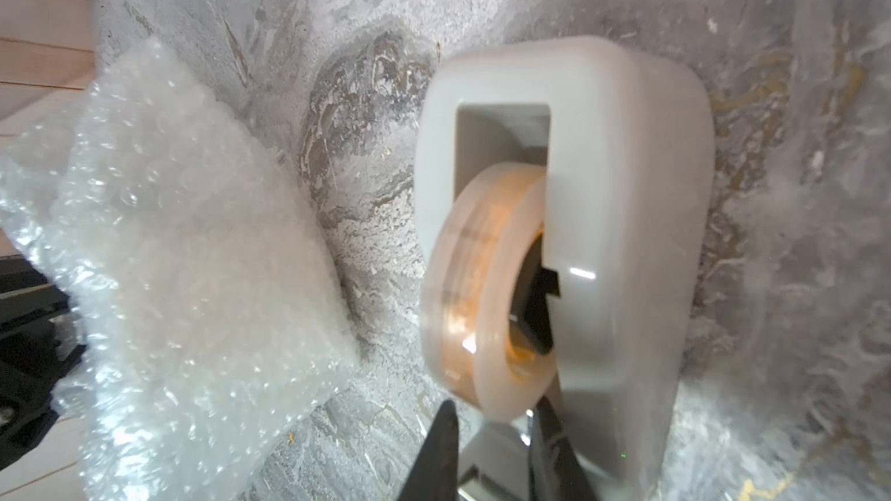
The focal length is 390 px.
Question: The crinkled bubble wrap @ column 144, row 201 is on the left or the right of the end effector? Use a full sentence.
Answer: The crinkled bubble wrap @ column 144, row 201 is positioned to the gripper's left.

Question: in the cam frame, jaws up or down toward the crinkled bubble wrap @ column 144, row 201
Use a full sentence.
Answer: To point straight at the crinkled bubble wrap @ column 144, row 201, the robot's hand shifts in its camera picture up.

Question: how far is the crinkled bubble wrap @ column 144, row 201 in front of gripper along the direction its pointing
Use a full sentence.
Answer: In the gripper's forward direction, the gap from the tips to the crinkled bubble wrap @ column 144, row 201 measures 2.7 inches.

